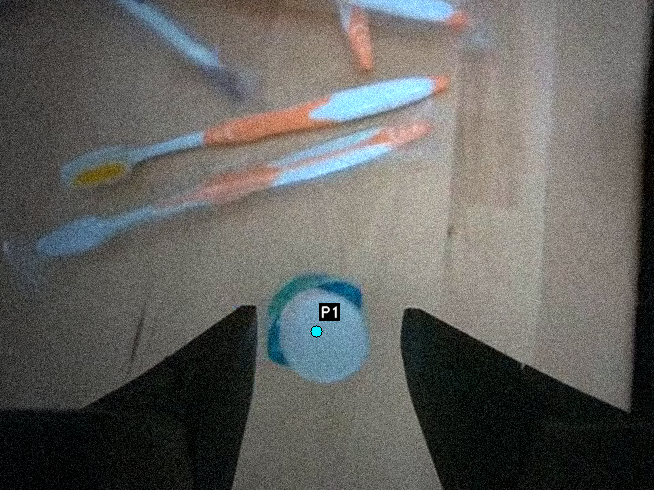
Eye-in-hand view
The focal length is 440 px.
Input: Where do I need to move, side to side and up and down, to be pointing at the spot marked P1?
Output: Left by 0.3 cm; down by 0.3 cm
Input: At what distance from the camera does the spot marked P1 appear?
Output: 11.4 cm
